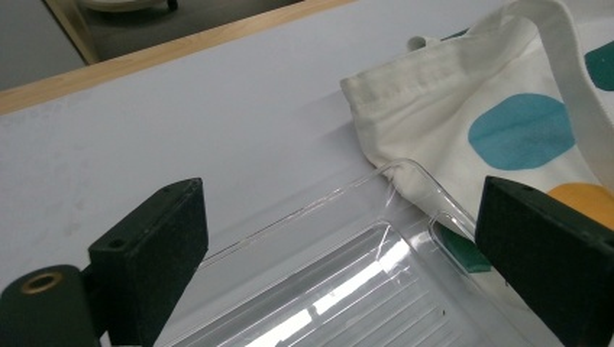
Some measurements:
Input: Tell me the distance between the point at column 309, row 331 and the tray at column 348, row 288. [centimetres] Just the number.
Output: 3.8
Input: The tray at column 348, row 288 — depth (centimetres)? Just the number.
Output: 21.5
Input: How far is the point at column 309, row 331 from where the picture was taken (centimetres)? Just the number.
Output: 19.9
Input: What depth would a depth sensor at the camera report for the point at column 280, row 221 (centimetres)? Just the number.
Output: 24.7
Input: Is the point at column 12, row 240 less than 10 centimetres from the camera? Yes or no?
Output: no
